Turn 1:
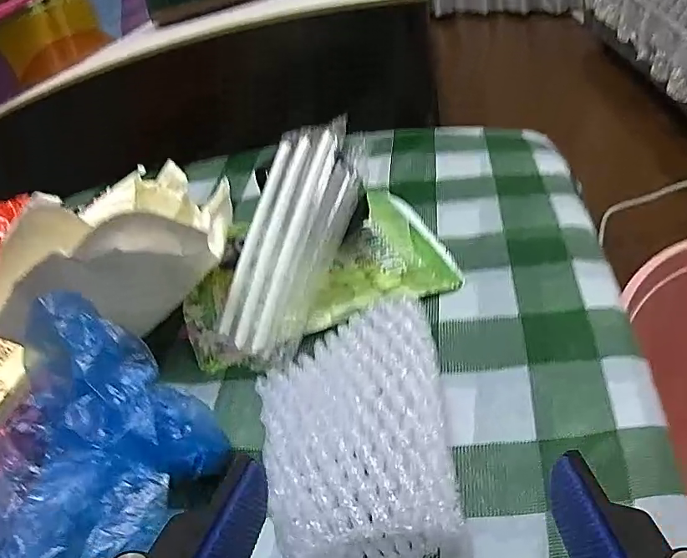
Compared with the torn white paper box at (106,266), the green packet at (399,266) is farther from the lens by 53 mm.
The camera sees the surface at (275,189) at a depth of 202 mm.
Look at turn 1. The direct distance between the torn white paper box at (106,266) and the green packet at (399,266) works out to 122 mm.
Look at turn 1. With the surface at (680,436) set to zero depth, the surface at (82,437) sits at -196 mm.
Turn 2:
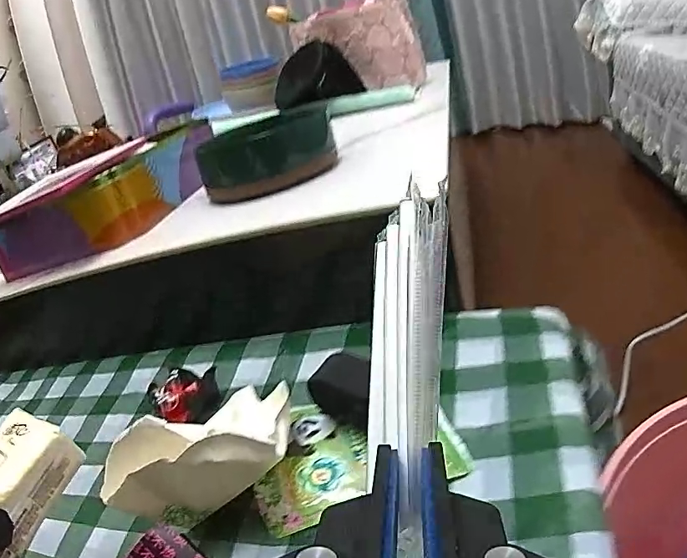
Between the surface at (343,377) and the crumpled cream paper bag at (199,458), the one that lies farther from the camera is the surface at (343,377).
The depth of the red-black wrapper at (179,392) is 370 mm.
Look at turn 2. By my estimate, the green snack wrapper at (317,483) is 269 mm from the camera.
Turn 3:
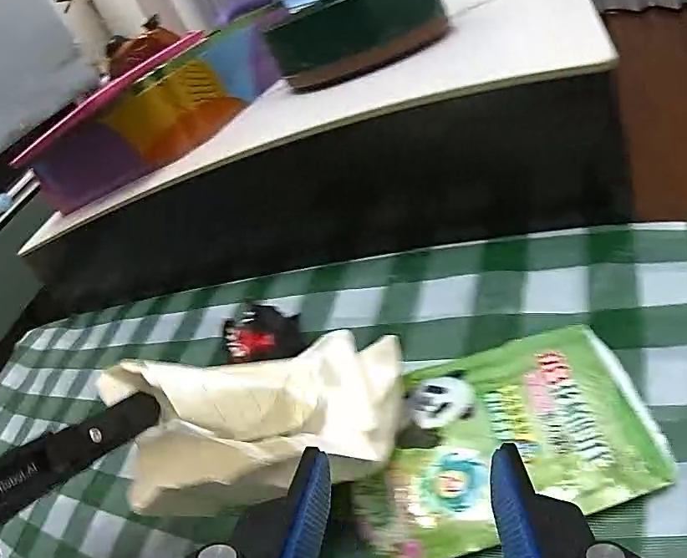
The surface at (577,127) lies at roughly 237 mm from the camera.
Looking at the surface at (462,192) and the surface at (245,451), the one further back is the surface at (462,192).
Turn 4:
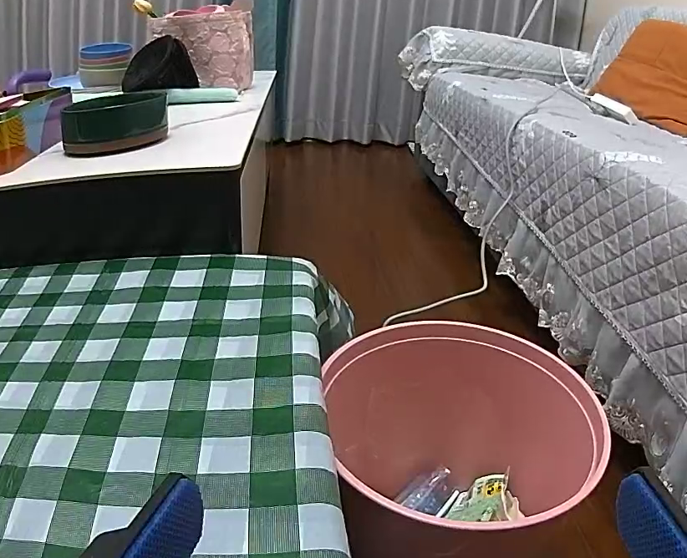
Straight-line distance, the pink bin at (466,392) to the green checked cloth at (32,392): 408 mm.
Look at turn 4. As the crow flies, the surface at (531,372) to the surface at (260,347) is 259 mm.
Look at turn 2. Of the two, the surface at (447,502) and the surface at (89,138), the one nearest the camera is the surface at (447,502).
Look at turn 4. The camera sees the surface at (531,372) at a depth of 467 mm.
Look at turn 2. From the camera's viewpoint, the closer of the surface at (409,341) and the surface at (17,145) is the surface at (409,341).
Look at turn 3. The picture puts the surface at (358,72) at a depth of 345 mm.
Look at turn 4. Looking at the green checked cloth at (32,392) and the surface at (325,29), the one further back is the surface at (325,29).
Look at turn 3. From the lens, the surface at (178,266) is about 421 mm away.
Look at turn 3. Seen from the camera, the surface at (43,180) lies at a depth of 460 mm.
